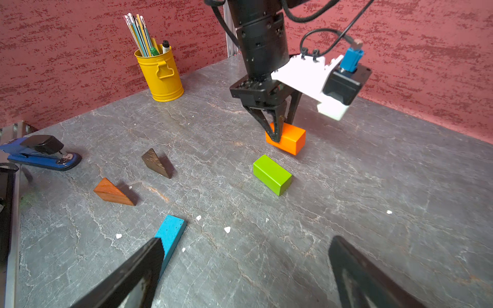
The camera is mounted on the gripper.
the blue stapler horizontal side vs hand	left
the orange block at (293, 138) horizontal side vs hand	right
the green block at (271, 173) horizontal side vs hand	right
